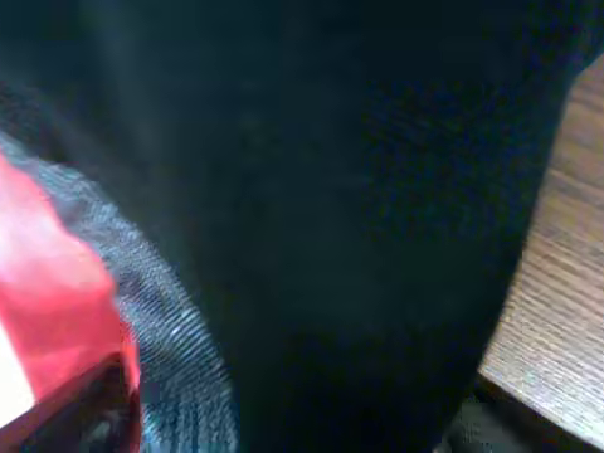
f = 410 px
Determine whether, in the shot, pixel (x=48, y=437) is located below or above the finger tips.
below
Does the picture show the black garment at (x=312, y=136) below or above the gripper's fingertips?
above
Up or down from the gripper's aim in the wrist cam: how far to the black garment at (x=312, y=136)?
up by 0.048 m
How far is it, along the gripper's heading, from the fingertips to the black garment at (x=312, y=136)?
approx. 0.028 m
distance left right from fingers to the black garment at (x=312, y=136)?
right by 0.008 m
